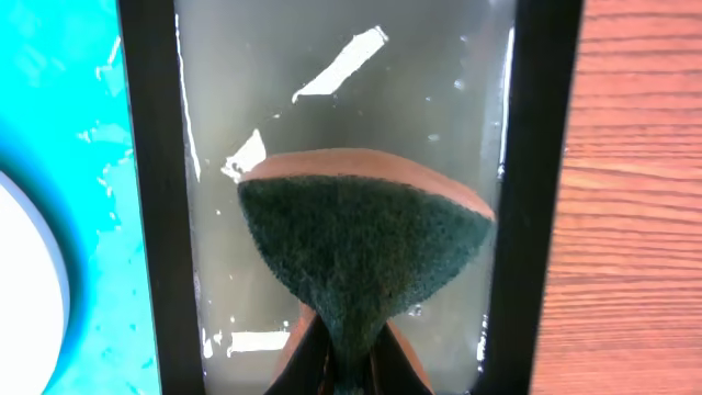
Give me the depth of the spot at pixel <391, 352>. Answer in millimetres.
The camera is 68 mm from the spot at pixel <391, 352>.
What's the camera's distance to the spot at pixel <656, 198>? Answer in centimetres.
Approximately 21.9 cm.
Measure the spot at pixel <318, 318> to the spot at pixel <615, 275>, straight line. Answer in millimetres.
Just about 234 mm.
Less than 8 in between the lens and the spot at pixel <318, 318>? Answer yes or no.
Yes.
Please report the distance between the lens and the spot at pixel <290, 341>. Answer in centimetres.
It's about 21.1 cm away.
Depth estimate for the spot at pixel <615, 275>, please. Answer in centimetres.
Approximately 22.9 cm.
